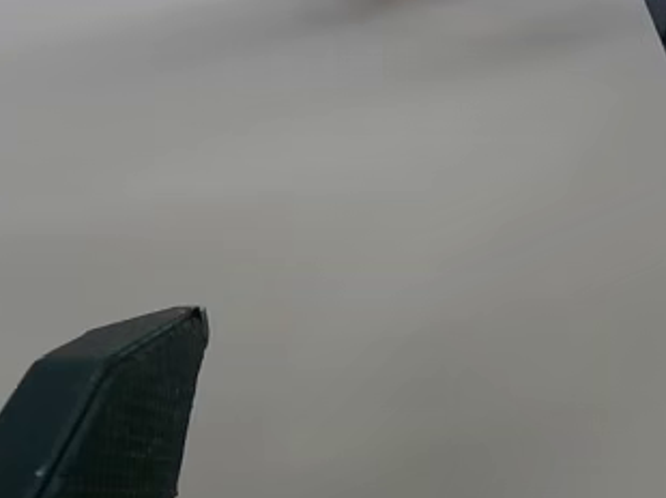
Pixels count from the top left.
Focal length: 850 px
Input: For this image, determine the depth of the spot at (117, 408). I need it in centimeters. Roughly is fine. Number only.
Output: 8
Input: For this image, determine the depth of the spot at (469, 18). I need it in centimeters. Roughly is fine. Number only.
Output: 38
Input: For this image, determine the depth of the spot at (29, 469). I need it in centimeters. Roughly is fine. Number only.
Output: 7
